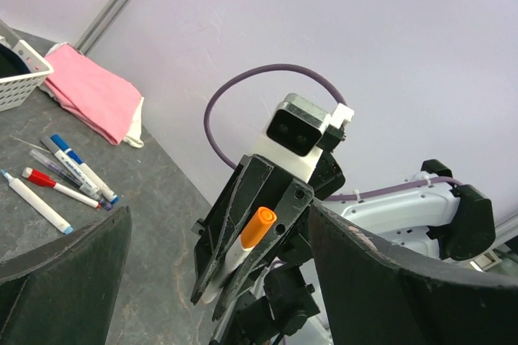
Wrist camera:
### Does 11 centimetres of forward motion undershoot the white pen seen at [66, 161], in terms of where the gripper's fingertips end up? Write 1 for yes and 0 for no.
1

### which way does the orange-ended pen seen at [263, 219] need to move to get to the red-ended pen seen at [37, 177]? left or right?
Left

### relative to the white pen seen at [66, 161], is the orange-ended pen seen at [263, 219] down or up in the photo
Down

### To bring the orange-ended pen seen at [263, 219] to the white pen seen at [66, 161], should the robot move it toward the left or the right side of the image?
Left

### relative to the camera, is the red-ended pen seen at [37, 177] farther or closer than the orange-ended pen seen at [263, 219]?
Farther

